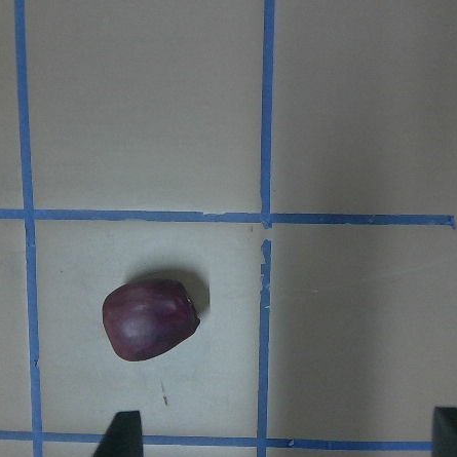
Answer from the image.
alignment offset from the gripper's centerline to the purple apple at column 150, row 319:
Left by 10.2 centimetres, down by 3.8 centimetres.
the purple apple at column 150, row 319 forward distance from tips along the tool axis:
27.5 centimetres.
